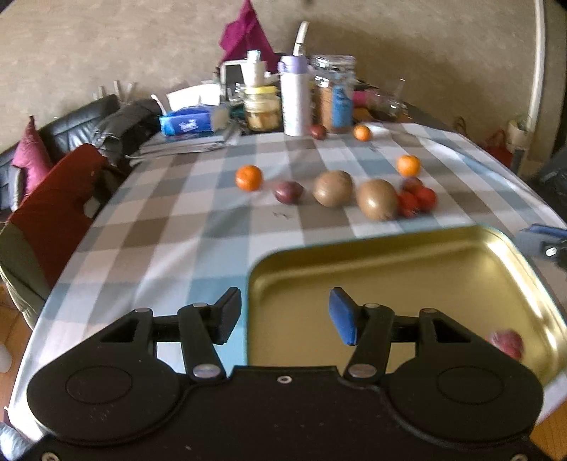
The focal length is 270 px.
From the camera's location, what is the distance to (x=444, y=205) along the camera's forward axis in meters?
0.352

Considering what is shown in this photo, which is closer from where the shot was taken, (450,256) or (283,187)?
(450,256)

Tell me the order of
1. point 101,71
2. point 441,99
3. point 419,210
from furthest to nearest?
1. point 441,99
2. point 101,71
3. point 419,210

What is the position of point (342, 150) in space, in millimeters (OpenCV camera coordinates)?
(115, -162, 512)

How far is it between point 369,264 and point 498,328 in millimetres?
161

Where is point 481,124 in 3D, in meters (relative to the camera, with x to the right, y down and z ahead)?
(1.623, -0.885, 1.614)

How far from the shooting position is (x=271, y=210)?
14.24 inches

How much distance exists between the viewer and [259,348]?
20.2 cm

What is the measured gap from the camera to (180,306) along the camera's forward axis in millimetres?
245

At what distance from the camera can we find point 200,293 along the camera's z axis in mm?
258

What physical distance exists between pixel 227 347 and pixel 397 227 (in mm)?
246

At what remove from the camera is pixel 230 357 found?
0.661 ft

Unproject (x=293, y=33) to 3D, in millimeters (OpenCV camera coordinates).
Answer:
(48, -1200, 1285)

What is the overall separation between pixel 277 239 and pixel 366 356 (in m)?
0.254

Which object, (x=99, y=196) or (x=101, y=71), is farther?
(x=101, y=71)

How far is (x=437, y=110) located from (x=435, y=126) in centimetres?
128.9

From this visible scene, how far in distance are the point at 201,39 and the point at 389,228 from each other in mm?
1642

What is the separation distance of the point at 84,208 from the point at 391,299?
59.3 cm

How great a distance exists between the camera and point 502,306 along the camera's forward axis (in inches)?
8.05

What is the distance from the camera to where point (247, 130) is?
2.138 ft

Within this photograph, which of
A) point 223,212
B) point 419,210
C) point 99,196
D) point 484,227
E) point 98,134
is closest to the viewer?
point 484,227

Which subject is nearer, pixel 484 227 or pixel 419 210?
pixel 484 227

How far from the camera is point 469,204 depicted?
1.148ft
